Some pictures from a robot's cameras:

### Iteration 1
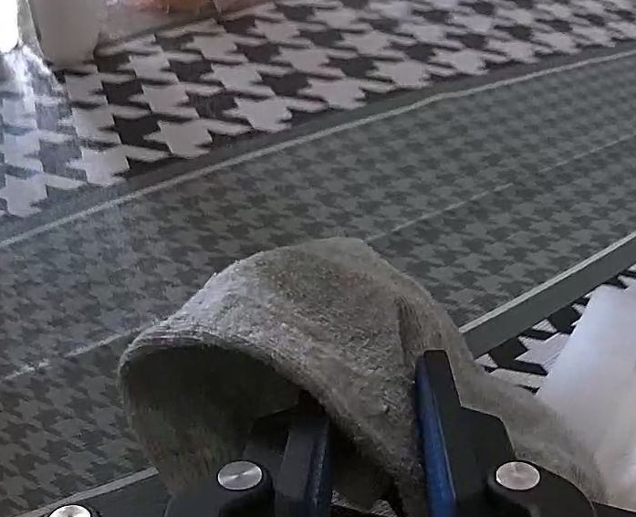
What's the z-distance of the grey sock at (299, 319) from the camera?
12.2 centimetres

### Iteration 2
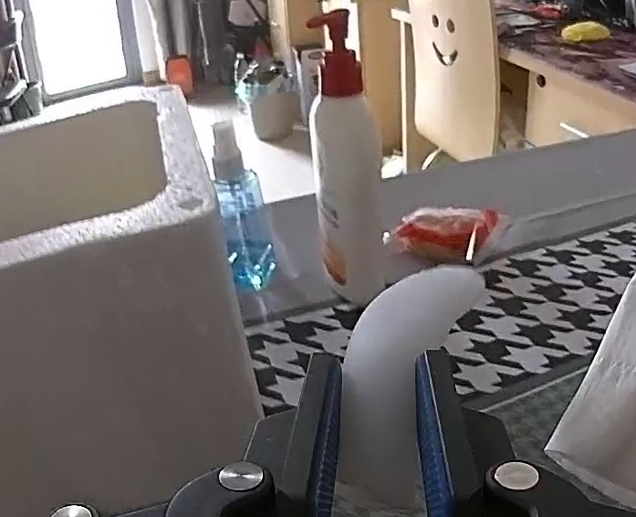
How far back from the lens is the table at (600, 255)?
41.9 centimetres
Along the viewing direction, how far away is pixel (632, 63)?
88.2 centimetres

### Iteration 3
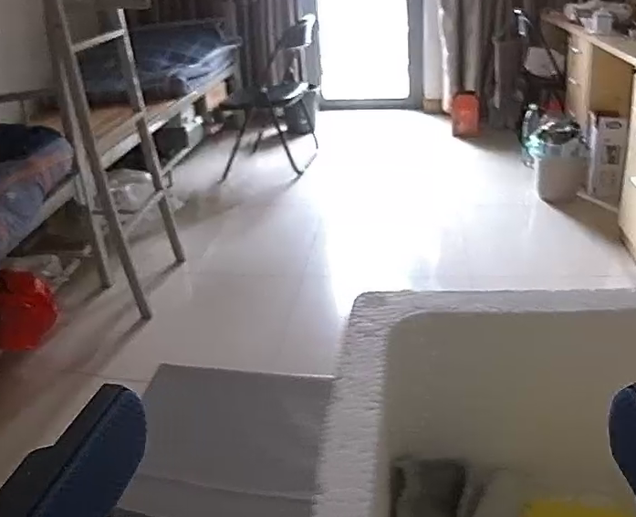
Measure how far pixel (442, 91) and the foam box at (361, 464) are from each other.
365.6 centimetres
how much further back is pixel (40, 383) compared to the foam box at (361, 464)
136.2 centimetres
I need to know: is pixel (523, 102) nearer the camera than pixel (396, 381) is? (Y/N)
N

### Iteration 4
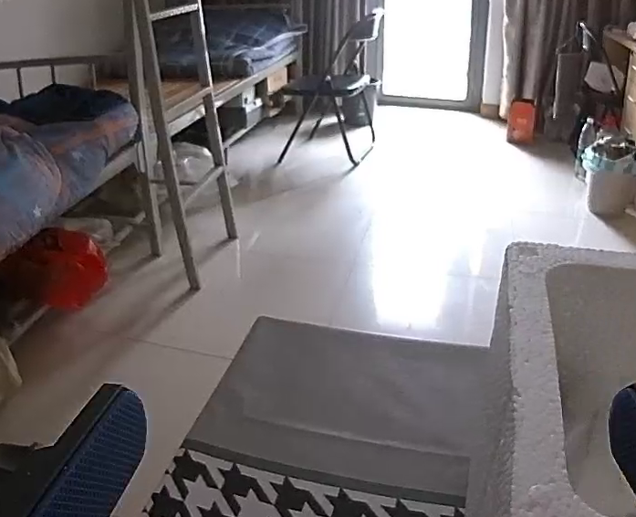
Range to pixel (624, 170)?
218.9 centimetres
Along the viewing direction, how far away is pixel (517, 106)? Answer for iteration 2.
111.5 centimetres
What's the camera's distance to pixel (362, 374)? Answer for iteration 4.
42.5 centimetres
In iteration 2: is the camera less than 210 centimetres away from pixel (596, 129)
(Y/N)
Y
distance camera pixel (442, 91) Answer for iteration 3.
354.0 centimetres
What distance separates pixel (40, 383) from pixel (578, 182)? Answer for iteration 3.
227.3 centimetres
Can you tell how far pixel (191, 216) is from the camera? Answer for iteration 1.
19.7 centimetres
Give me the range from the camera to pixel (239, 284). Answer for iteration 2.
42.7 centimetres
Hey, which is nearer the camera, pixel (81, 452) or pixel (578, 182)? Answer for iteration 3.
Pixel (81, 452)
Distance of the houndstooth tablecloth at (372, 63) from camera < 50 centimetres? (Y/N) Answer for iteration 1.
Y
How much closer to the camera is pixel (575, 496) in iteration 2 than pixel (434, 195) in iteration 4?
245.3 centimetres
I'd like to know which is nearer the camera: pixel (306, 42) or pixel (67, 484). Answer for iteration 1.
Pixel (67, 484)
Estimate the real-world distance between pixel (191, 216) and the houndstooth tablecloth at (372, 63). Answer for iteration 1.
12.6 centimetres
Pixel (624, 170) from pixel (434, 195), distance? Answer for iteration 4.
88.0 centimetres
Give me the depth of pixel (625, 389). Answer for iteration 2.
13.5 centimetres
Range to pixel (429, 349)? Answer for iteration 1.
12.0 centimetres
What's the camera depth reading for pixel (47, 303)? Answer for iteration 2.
19.0 centimetres
